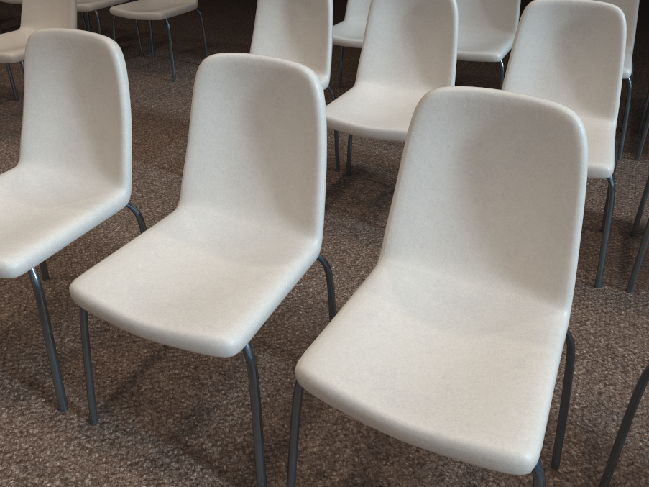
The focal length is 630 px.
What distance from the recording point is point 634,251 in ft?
8.07

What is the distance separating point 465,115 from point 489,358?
0.50m

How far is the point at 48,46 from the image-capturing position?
5.86 ft

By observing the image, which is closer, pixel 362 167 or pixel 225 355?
pixel 225 355

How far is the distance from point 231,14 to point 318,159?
16.8 feet

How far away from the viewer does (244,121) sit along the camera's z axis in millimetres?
1628

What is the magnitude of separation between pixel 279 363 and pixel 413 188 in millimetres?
745

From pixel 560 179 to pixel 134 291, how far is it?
949 mm

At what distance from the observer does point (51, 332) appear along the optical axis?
1.64 metres

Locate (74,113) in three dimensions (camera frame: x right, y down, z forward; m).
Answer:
(-0.76, -0.39, 1.87)

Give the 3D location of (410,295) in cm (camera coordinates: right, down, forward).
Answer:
(19, 11, 143)

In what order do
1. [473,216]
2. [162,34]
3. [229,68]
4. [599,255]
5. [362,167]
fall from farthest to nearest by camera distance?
[162,34]
[362,167]
[599,255]
[229,68]
[473,216]

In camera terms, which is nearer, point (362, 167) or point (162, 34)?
point (362, 167)

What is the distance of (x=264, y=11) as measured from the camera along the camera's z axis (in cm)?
281

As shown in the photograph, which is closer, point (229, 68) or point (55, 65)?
point (229, 68)

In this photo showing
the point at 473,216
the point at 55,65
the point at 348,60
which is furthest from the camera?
the point at 348,60

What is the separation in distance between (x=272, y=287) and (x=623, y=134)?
7.92 ft

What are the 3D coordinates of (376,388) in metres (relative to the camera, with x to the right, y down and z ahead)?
(0.09, 0.26, 1.20)

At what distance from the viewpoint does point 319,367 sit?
1.22m

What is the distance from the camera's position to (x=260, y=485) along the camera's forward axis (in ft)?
4.95

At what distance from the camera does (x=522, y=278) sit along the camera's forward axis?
4.63 ft

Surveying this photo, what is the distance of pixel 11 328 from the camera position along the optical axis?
2.03 meters

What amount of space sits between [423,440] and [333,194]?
5.86 feet
